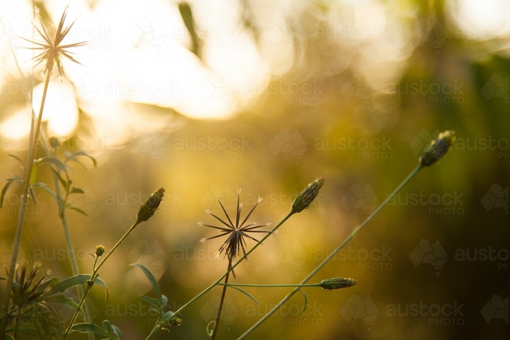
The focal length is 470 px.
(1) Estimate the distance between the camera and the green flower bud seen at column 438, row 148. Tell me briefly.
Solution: Looks like 7.0 inches.
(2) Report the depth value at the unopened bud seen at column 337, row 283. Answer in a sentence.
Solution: I'd estimate 6.5 inches.
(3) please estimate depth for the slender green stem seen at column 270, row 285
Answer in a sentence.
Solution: That's 6.1 inches.
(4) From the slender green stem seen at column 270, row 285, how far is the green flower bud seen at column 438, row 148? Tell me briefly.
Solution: Roughly 3.2 inches in a straight line.
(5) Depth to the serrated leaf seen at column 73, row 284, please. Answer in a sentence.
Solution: The serrated leaf seen at column 73, row 284 sits about 6.0 inches away.
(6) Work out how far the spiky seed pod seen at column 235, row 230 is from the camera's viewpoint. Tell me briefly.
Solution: About 6.5 inches.
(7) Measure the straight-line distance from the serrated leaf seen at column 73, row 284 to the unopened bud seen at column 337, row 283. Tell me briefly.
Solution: roughly 3.5 inches
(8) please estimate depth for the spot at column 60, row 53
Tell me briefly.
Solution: 6.1 inches or so.
